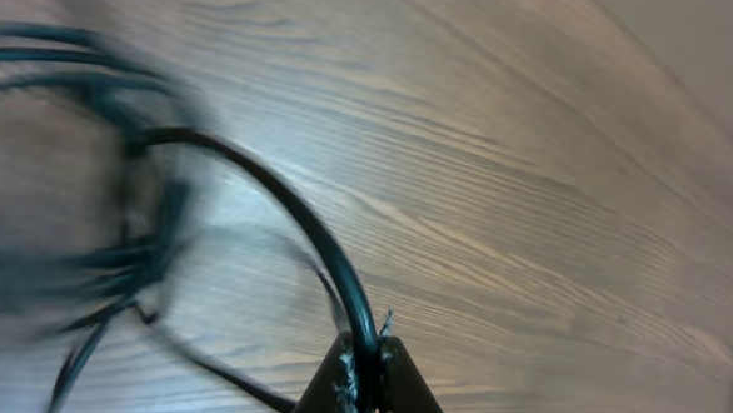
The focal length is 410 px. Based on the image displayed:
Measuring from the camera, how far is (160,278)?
0.327m

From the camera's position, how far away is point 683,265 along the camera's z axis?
0.685 m

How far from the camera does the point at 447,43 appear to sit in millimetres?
443

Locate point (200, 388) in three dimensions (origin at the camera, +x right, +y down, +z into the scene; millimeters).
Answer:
(-140, 154, 343)

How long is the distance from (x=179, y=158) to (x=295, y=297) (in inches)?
6.17

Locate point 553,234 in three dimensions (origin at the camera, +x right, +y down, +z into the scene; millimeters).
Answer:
(249, 38, 532)

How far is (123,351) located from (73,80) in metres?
0.206

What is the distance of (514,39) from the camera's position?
19.20 inches

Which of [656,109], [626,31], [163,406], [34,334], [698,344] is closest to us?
[34,334]

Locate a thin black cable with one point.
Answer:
[332,267]

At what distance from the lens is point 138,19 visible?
1.029 ft

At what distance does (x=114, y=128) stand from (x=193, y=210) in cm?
8.3

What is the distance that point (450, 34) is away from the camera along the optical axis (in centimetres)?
44.5

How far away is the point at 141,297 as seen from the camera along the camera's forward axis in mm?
322

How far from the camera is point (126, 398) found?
320mm

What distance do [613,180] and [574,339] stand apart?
9.36 inches

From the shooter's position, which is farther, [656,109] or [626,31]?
[656,109]

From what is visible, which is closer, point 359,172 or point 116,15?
point 116,15
